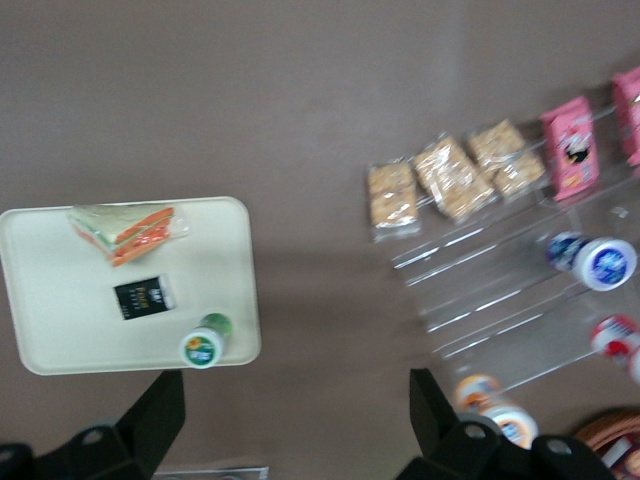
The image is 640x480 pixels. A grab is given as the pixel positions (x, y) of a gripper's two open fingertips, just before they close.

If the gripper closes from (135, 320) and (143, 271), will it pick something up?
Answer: Yes

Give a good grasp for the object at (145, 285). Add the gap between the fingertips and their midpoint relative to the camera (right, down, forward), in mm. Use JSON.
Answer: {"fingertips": [[144, 272], [155, 315]], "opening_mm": 70, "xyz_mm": [-270, 83, 593]}

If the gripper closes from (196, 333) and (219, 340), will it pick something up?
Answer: No

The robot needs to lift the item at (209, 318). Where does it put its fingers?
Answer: [[184, 326], [229, 356]]

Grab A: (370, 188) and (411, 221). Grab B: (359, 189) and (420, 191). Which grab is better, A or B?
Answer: B

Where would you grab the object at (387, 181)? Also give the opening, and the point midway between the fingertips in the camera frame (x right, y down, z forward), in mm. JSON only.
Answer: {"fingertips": [[362, 202], [419, 196]], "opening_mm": 82, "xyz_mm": [96, -59, 555]}

